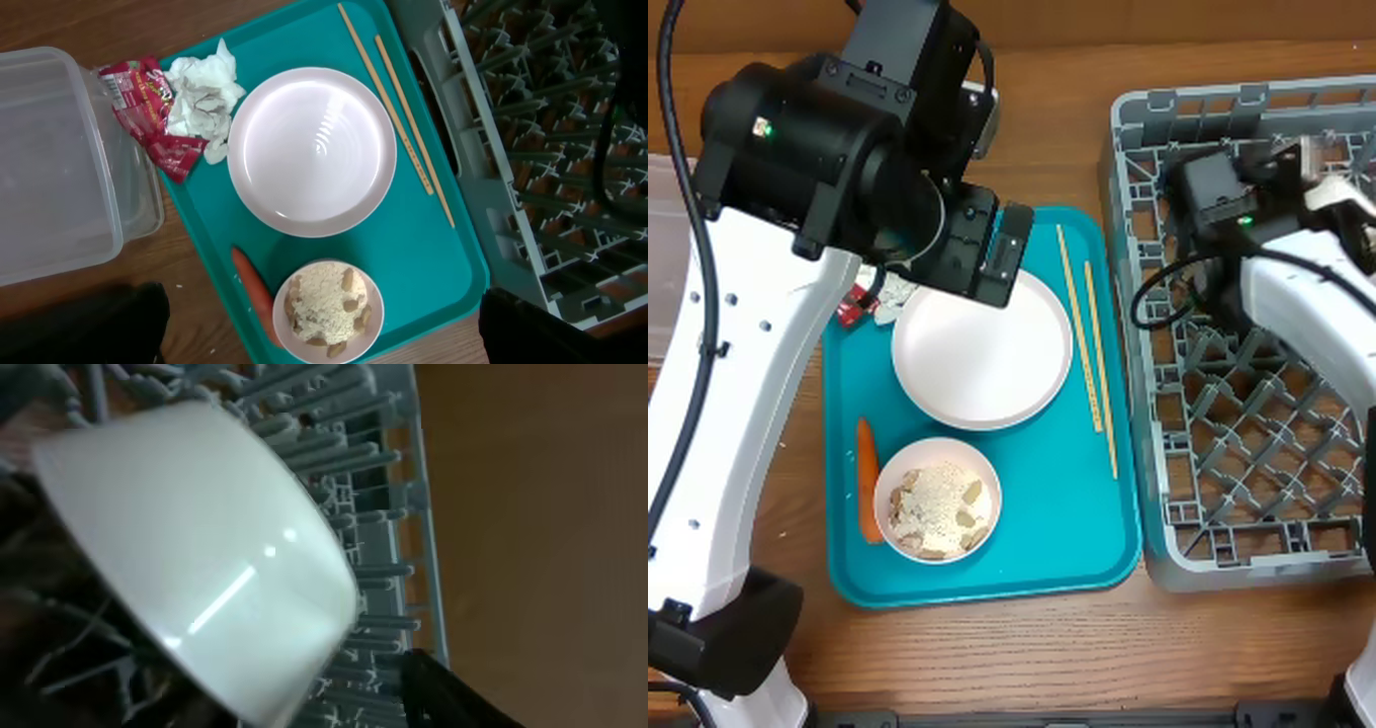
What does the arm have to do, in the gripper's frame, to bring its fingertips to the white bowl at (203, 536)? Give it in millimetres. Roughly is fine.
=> left: 26, up: 42 and back: 3
